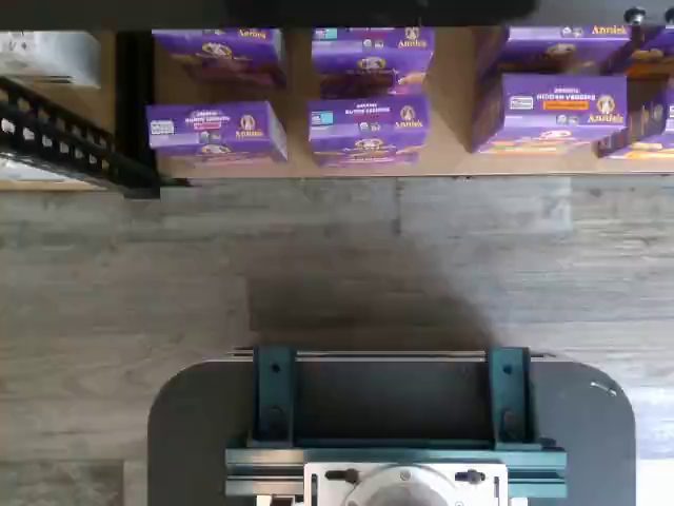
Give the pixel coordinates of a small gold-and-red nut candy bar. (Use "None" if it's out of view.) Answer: None
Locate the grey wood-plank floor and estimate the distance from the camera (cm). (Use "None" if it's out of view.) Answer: (x=421, y=265), 99.3 cm
